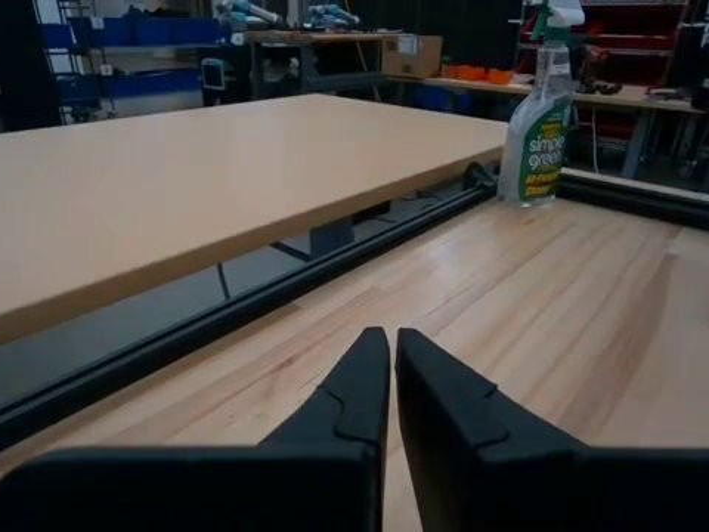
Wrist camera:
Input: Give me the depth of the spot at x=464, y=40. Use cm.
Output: I'd estimate 427.6 cm.
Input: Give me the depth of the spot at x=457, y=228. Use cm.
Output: I'd estimate 62.4 cm.
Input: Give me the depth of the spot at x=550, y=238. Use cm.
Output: I'd estimate 60.0 cm.
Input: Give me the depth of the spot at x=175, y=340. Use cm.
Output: I'd estimate 37.8 cm.
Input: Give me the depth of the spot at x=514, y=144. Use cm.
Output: I'd estimate 68.1 cm.
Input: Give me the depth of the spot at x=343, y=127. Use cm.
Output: I'd estimate 101.6 cm.
